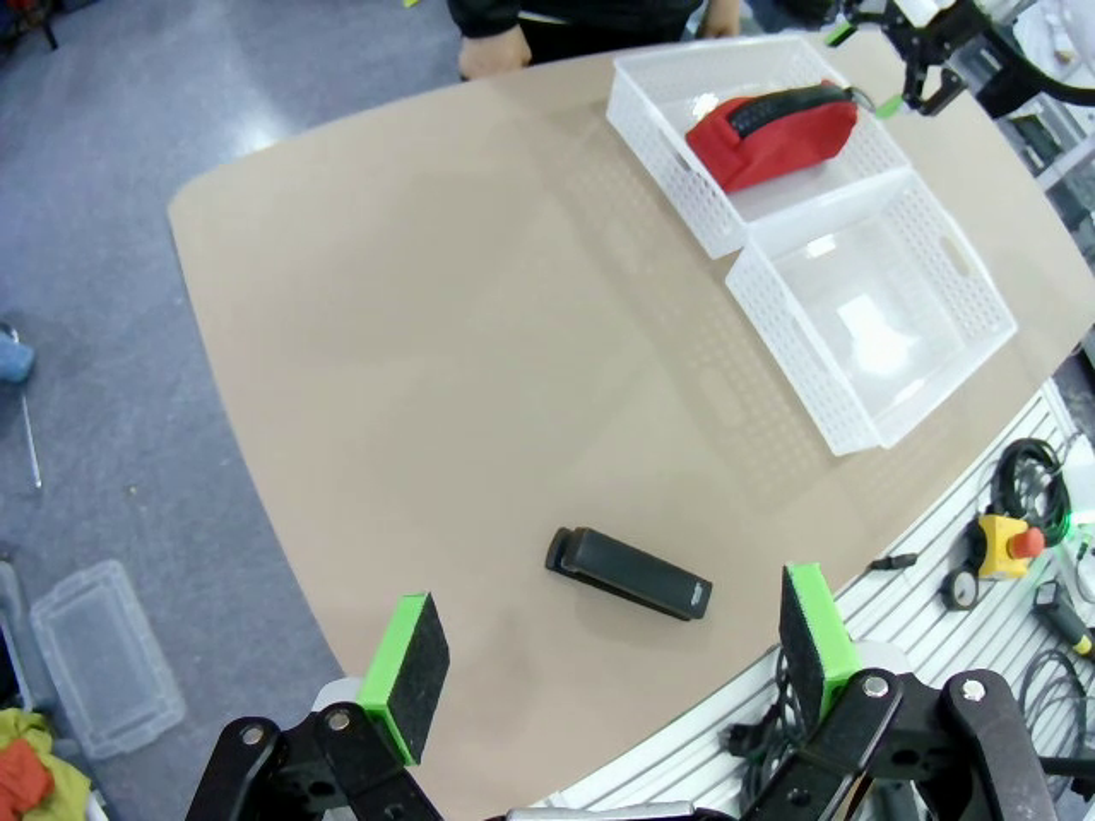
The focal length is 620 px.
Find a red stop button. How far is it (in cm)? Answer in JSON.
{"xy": [1017, 544], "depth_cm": 61.5}
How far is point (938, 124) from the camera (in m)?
0.743
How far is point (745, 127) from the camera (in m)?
0.507
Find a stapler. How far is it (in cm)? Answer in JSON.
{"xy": [628, 573], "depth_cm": 41.1}
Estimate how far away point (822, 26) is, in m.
1.615
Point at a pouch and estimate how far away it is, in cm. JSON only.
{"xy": [770, 135], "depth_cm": 52.0}
